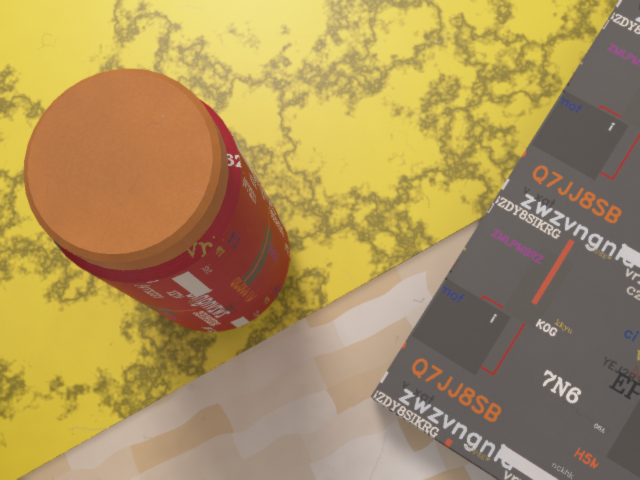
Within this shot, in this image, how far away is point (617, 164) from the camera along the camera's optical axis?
1.276 feet

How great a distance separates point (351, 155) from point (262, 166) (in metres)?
0.037

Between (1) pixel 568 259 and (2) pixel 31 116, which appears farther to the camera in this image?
(2) pixel 31 116

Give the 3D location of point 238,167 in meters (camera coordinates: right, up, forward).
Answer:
(-0.024, 0.021, 0.302)

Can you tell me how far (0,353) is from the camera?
0.419 metres

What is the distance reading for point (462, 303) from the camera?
383 mm

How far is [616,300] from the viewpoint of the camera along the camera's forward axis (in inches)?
14.88

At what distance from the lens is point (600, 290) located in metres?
0.379

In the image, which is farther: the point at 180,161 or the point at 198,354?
the point at 198,354

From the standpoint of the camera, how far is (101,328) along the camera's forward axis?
41.7 centimetres

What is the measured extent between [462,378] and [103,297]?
5.91 inches

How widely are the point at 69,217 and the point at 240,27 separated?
18.2 cm

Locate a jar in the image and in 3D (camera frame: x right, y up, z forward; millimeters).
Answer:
(156, 199), at (-45, 11, 282)

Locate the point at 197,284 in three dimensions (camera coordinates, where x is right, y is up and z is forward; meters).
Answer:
(-0.038, -0.014, 0.318)

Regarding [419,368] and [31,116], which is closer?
[419,368]

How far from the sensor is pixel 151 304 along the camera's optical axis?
1.121 ft

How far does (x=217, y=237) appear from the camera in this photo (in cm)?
29.8

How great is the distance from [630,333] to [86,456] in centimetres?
21.6
